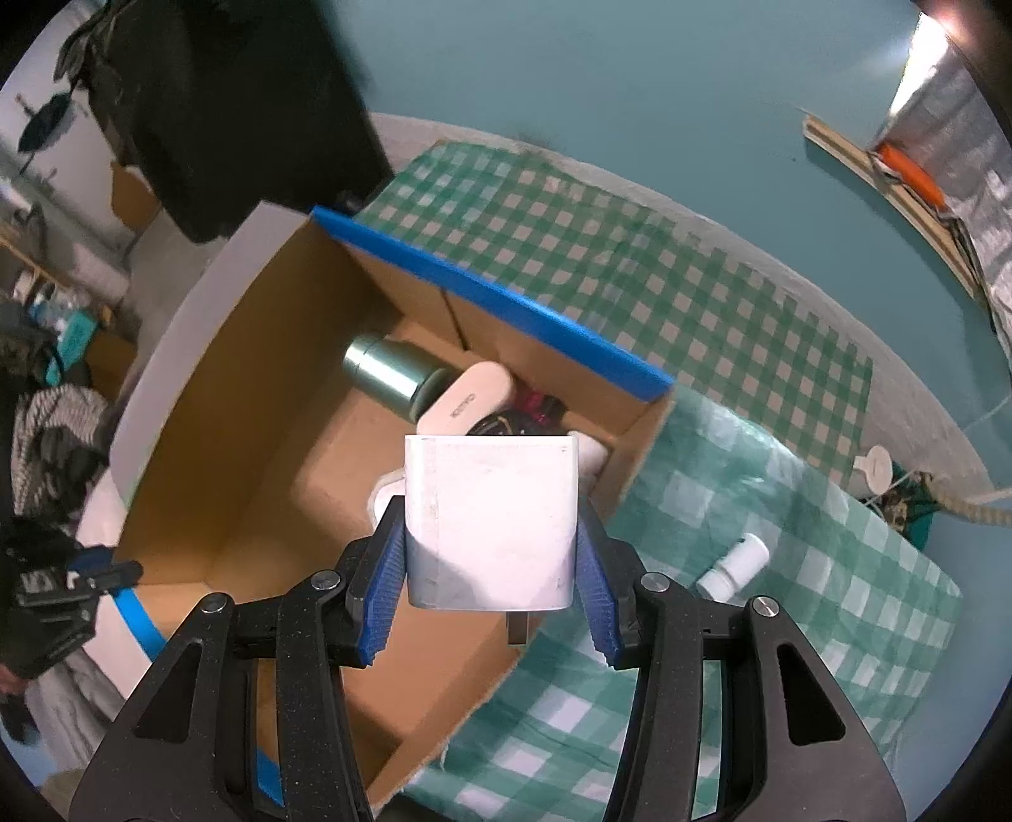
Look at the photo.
Q: Reply with right or left: which side of the small white bottle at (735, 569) is the white rectangular block at (490, 506) on in the image?
A: left
Q: The gripper's maximum opening is 0.9 inches. Is the white rectangular block at (490, 506) too wide to go between the fingers? Return a boolean.
A: true
Q: With the small white bottle as reference, answer right or left: where is the cloth at (563, 717) in the image?
A: left
